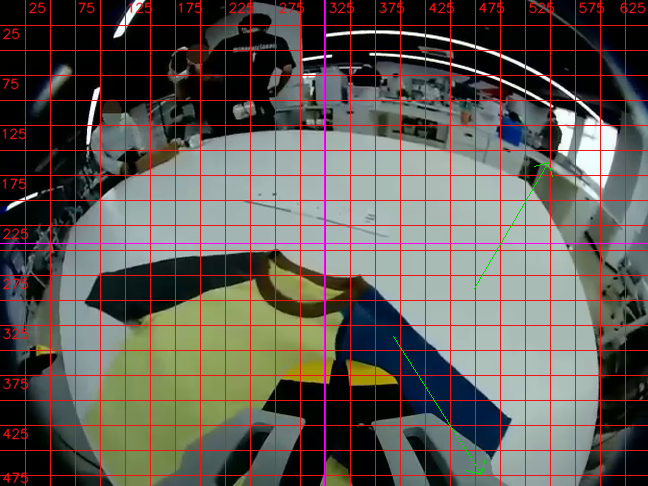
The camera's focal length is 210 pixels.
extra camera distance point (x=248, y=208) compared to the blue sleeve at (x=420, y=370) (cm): 21.0
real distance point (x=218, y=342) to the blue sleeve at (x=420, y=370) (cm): 20.5
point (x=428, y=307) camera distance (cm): 22.4
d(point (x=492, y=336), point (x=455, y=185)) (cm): 39.0
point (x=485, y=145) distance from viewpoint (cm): 140.3
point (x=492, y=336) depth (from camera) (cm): 18.8
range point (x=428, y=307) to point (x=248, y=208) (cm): 34.8
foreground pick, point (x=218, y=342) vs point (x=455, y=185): point (x=218, y=342)
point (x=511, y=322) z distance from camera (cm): 19.6
